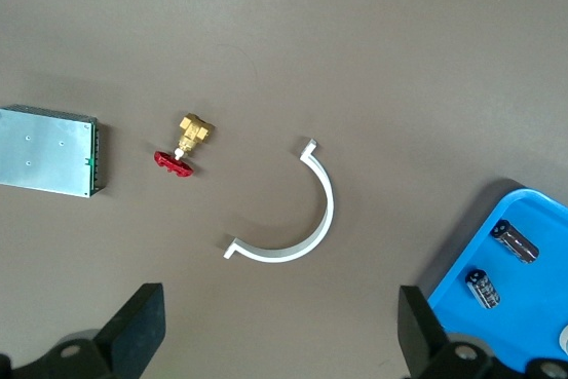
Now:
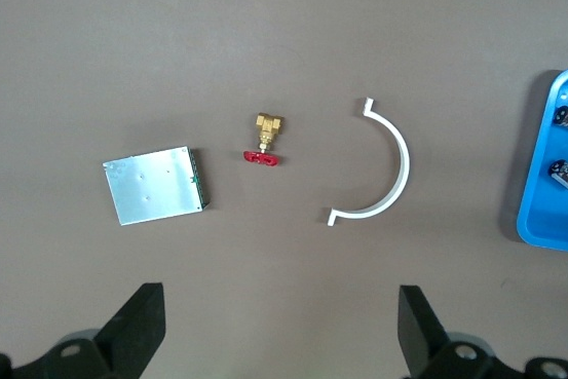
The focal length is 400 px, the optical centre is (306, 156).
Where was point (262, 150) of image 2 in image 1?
[177, 157]
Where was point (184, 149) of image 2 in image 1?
[87, 125]
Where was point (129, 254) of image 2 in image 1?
out of view
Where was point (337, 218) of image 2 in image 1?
[235, 252]
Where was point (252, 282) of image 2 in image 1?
[126, 283]
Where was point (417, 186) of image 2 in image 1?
[332, 246]
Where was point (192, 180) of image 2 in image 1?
[87, 162]
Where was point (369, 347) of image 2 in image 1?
out of view
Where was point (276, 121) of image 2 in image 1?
[203, 130]
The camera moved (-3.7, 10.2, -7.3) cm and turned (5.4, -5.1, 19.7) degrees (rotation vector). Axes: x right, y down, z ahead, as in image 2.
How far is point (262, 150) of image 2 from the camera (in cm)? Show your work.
Same point in image 1: (177, 157)
Lens distortion: small
Corrected for the turn = (177, 157) rotated by (-5.4, 5.1, -19.7) degrees = (228, 231)
Parallax in y = 231 - 150 = 81 px
Pixels from centre = 231 - 156 = 75 px
Depth = (focal length * move down - pixels from centre * move ahead) / parallax = (400 * 10.2 - 75 * (-7.3)) / 81 = (4080 - (-547.5)) / 81 = 4627.5 / 81 = 57.1 cm
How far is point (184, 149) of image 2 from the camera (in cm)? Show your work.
Same point in image 1: (87, 125)
Lens distortion: small
Corrected for the turn = (87, 125) rotated by (-5.4, 5.1, -19.7) degrees = (138, 229)
Parallax in y = 229 - 149 = 80 px
Pixels from centre = 229 - 156 = 73 px
Depth = (focal length * move down - pixels from centre * move ahead) / parallax = (400 * 10.2 - 73 * (-7.3)) / 80 = (4080 - (-532.9)) / 80 = 4612.9 / 80 = 57.7 cm
